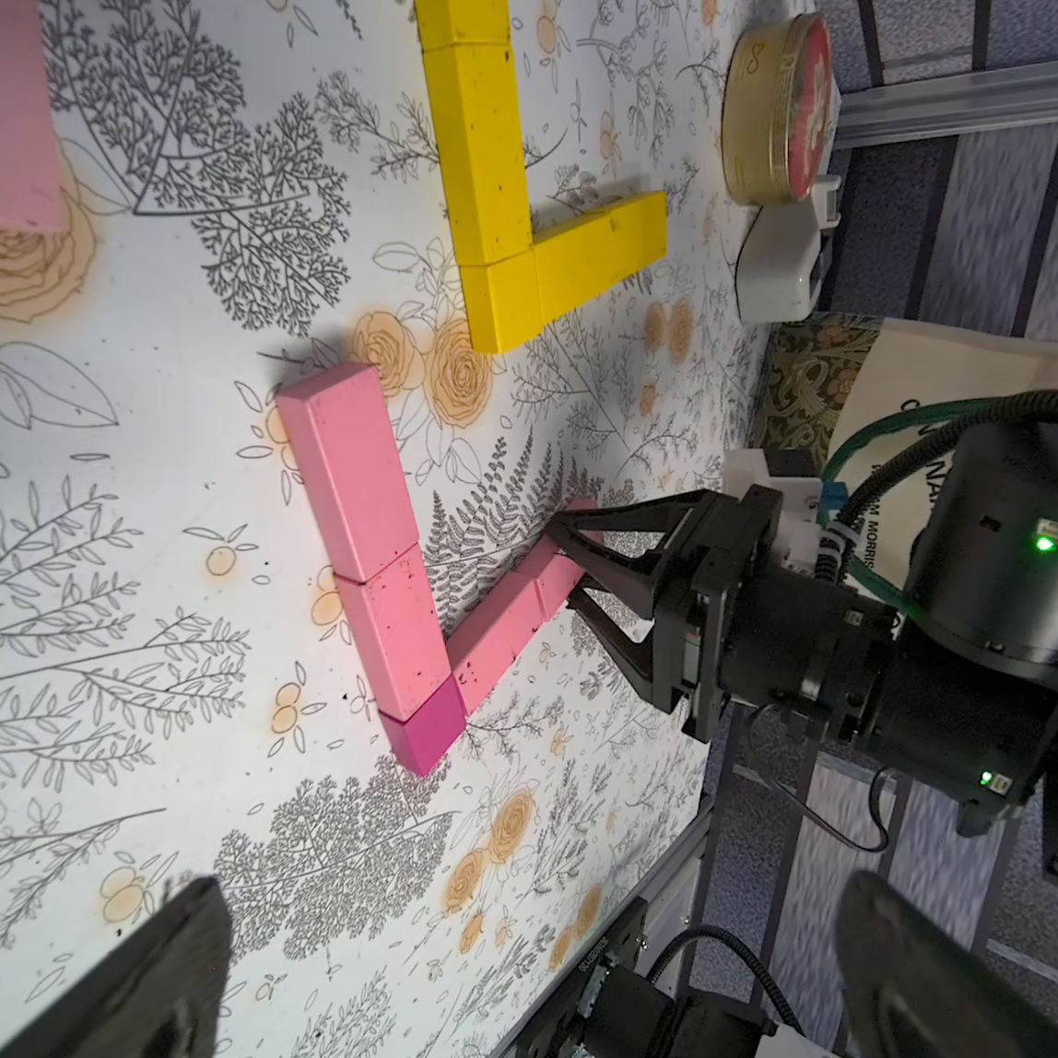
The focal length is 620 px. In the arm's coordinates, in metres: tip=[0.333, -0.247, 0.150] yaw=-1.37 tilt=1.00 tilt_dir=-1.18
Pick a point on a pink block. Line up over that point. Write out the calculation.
Pink block: pixel (335, 408)
Spot straight below the gripper: (118, 672)
Gap right in the image ≈ 0.062 m
Gap up in the image ≈ 0.059 m
Image right, in the arm's axes = (cos(yaw), sin(yaw)) = (cos(-1.37), sin(-1.37)) = (0.199, -0.980)
Image up, in the arm's axes = (-sin(yaw), cos(yaw)) = (0.980, 0.199)
Move = gap right × image right + gap up × image up = 0.062 × (0.199, -0.980) + 0.059 × (0.980, 0.199) = (0.070, -0.049) m
New position = tip + move = (0.333, -0.247) + (0.070, -0.049) = (0.403, -0.296) m
Distance to move = √(0.070² + (-0.049)²) = 0.085 m
Lined up already (within 0.02 m)? 0.085 ≥ 0.02, so no
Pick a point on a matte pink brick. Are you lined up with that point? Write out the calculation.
Matte pink brick: pixel (390, 608)
Spot straight below the gripper: (118, 672)
Gap right in the image ≈ 0.079 m
Gap up in the image ≈ -0.007 m (measured in the arm's xy plane; from this camera angle, the point appears above the landing spot)
Image right, in the arm's axes = (cos(yaw), sin(yaw)) = (cos(-1.37), sin(-1.37)) = (0.199, -0.980)
Image up, in the arm's axes = (-sin(yaw), cos(yaw)) = (0.980, 0.199)
Move = gap right × image right + gap up × image up = 0.079 × (0.199, -0.980) + (-0.007) × (0.980, 0.199) = (0.009, -0.079) m
New position = tip + move = (0.333, -0.247) + (0.009, -0.079) = (0.342, -0.326) m
Distance to move = √(0.009² + (-0.079)²) = 0.080 m
Lined up (within 0.02 m)? 0.080 ≥ 0.02, so no
